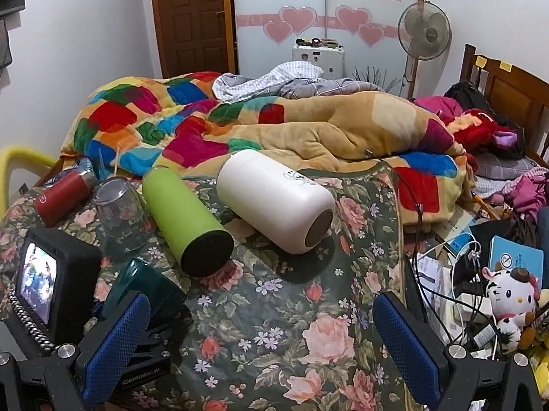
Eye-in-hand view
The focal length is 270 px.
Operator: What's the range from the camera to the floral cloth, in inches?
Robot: Its depth is about 8.5 inches.
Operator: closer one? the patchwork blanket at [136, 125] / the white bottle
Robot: The white bottle.
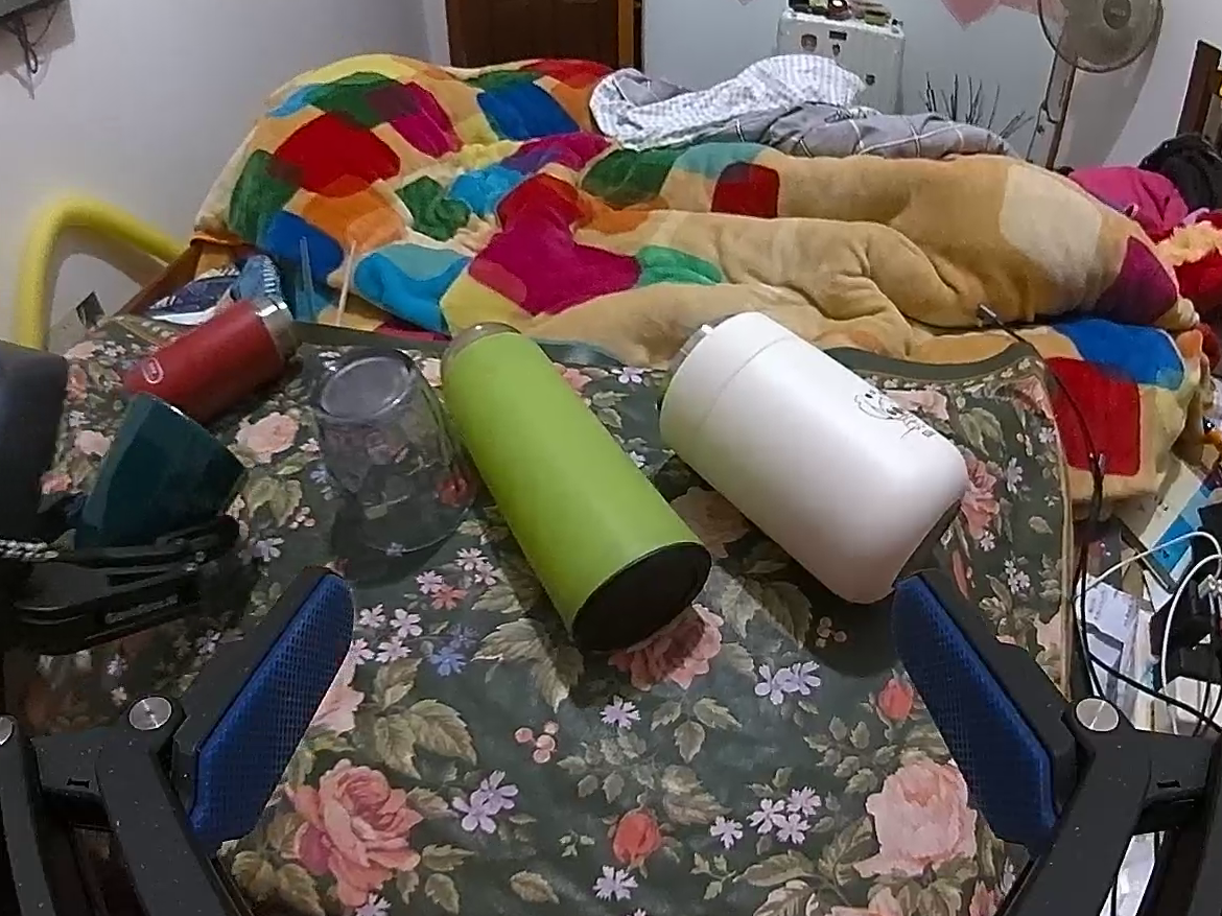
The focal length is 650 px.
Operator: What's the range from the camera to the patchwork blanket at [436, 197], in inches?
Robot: Its depth is about 31.4 inches.
